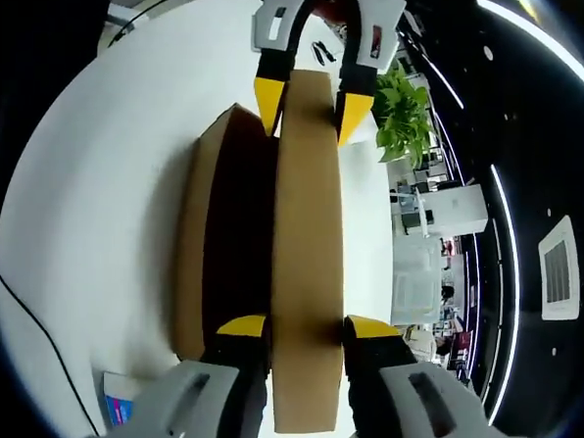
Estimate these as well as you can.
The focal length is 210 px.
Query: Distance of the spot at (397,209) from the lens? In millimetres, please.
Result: 3639 mm
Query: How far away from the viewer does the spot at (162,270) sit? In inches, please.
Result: 7.8 in
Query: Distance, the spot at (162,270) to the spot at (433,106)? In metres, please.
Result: 6.916 m
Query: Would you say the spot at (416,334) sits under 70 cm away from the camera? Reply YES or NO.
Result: NO
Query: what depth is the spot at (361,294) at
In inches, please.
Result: 22.4 in
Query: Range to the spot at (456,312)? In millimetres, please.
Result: 3620 mm
